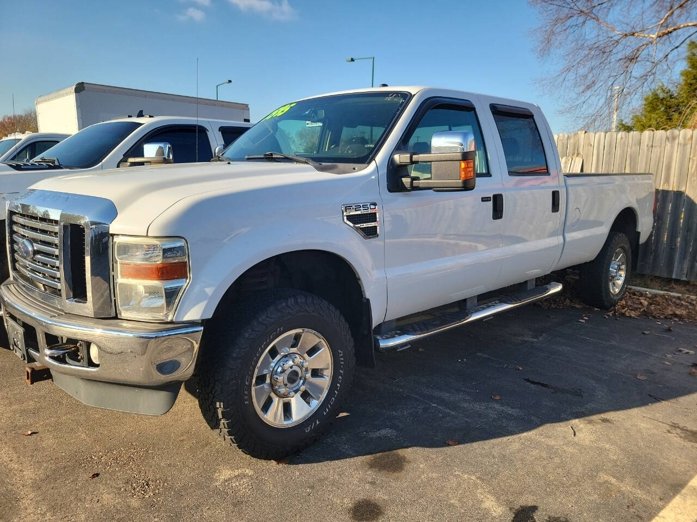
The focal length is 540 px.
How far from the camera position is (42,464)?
2953 millimetres

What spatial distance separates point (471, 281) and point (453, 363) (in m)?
0.85

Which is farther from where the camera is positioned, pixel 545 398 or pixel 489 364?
pixel 489 364

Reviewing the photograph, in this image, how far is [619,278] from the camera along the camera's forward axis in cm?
656

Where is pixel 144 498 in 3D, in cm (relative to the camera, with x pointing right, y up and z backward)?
(-102, -118, -268)

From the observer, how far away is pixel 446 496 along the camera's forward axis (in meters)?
2.73

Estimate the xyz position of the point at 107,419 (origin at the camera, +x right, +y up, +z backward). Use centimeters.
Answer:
(-156, -103, -349)

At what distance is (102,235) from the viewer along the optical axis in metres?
2.56

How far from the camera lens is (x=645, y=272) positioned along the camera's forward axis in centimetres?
804

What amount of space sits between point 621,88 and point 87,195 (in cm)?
1497

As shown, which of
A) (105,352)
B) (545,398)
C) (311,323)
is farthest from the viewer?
(545,398)

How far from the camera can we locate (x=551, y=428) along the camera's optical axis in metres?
3.46

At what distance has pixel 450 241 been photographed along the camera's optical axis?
3879 millimetres

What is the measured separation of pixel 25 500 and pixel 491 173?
3675 millimetres

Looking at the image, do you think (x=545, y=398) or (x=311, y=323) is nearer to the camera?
(x=311, y=323)

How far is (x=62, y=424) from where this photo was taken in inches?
134

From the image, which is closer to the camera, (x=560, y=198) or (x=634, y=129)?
(x=560, y=198)

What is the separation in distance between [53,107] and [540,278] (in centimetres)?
1007

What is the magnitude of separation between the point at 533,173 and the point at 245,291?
2.93 metres

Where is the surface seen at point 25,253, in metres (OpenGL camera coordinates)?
(-1.83, 0.04, -3.04)

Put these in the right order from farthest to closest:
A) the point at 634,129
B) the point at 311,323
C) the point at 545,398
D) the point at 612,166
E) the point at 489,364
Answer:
the point at 634,129 > the point at 612,166 > the point at 489,364 > the point at 545,398 > the point at 311,323

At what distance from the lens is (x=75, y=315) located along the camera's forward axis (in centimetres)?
268

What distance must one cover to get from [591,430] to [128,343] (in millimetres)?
2830
